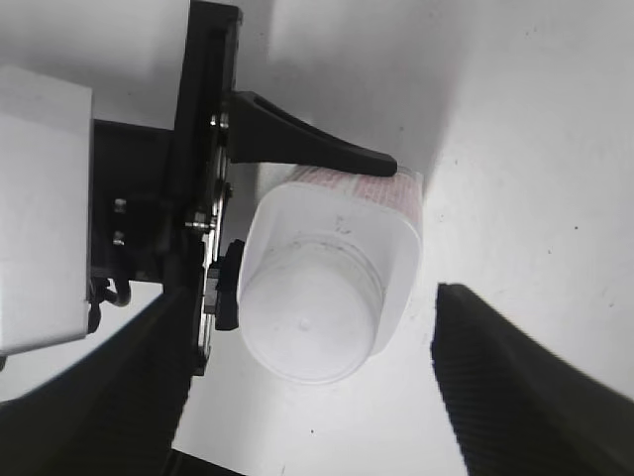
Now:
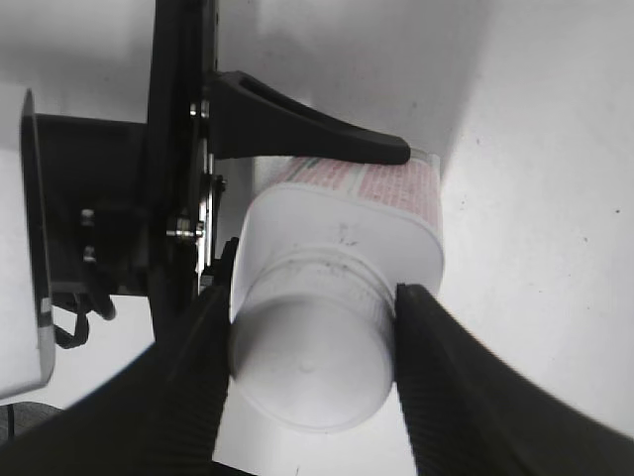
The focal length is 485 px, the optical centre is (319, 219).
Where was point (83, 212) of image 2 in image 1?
[116, 201]
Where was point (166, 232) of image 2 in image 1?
[185, 223]
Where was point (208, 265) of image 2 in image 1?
[215, 260]
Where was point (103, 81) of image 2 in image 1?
[126, 96]
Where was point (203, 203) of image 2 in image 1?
[215, 203]
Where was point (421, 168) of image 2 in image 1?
[406, 180]
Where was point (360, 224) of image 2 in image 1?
[352, 218]
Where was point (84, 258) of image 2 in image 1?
[114, 241]
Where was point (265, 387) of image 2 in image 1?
[270, 345]
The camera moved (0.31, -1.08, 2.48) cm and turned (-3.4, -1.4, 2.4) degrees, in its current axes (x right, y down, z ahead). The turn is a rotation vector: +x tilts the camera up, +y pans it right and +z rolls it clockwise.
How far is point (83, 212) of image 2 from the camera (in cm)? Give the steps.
In image 1: (116, 201)
Lens distortion: small
Corrected for the turn = (116, 201) rotated by (3.4, 1.4, -2.4) degrees = (128, 181)
Parallax in x = 128 - 83 = 45 px
Pixels from centre = 128 - 319 = -191 px
Depth = (focal length * move right - pixels from centre * move ahead) / parallax = (485 * 0.31 - (-191) * 2.48) / 45 = (150.35 - (-473.68)) / 45 = 624.03 / 45 = 13.9 cm
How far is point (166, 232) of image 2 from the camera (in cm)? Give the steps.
In image 1: (185, 223)
Lens distortion: small
Corrected for the turn = (185, 223) rotated by (3.4, 1.4, -2.4) degrees = (197, 200)
Parallax in y = 200 - 232 = -32 px
Pixels from centre = 200 - 219 = -19 px
Depth = (focal length * move down - pixels from centre * move ahead) / parallax = (485 * (-1.08) - (-19) * 2.48) / (-32) = (-523.8 - (-47.12)) / (-32) = -476.68 / (-32) = 14.9 cm
